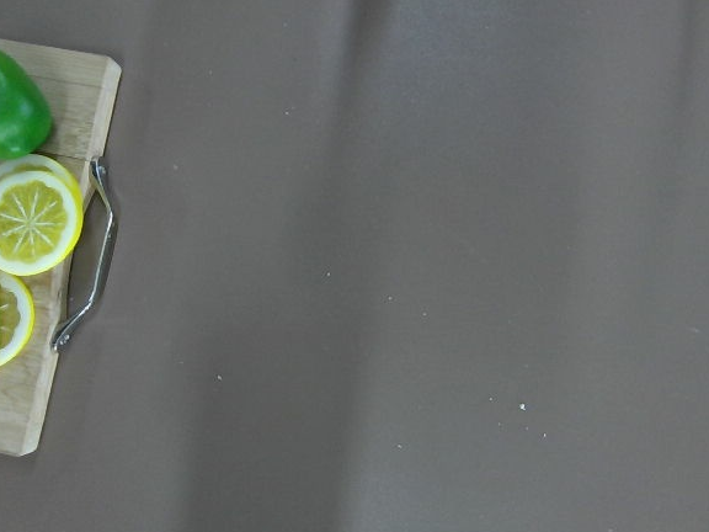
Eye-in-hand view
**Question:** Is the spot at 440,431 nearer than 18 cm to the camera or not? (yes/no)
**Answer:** no

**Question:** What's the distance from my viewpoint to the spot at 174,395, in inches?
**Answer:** 13.0 in

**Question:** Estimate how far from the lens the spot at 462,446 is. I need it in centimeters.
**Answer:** 32.1 cm

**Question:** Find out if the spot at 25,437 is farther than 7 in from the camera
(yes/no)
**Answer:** yes

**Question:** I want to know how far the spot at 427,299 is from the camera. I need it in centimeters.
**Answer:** 32.7 cm

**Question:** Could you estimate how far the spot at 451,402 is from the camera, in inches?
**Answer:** 12.7 in

